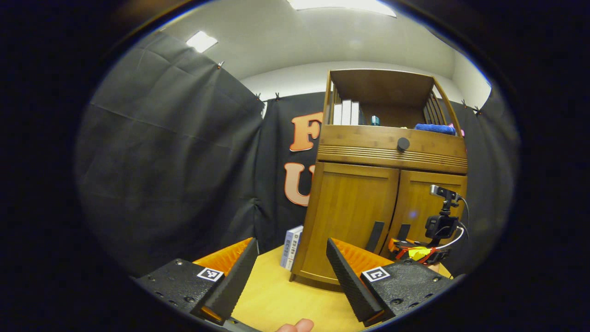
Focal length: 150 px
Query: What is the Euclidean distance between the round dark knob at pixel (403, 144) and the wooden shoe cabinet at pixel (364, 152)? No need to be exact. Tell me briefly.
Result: Approximately 128 millimeters.
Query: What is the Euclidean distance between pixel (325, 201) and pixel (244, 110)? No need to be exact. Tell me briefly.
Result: Approximately 945 millimeters.
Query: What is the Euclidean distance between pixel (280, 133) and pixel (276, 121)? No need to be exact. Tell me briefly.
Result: Approximately 136 millimeters.
